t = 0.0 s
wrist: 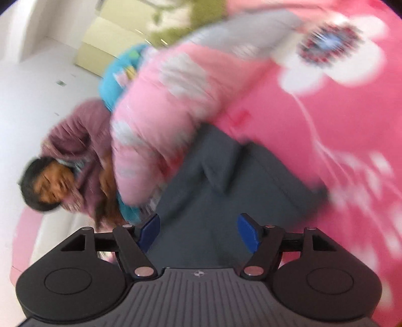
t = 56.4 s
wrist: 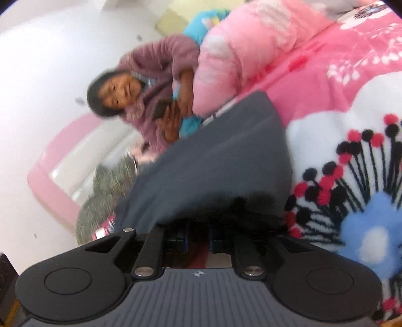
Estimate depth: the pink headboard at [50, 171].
Approximately 77.4 cm.

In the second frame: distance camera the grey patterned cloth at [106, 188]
Estimated at 76.0 cm.

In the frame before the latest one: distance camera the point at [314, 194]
Somewhere near 14.4 cm.

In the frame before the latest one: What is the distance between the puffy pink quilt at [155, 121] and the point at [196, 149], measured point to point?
Best guess: 10.7 cm.

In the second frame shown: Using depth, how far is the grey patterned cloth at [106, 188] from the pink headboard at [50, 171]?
Just about 38.4 cm.

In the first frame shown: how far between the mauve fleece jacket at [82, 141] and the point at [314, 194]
Best guess: 71.2 cm.

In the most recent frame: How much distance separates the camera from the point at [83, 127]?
Around 98.3 cm.

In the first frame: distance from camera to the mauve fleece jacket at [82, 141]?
Estimated at 59.5 cm.

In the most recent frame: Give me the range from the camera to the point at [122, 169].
81.0 cm or so.

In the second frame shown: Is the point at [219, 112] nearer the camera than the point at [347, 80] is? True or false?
False

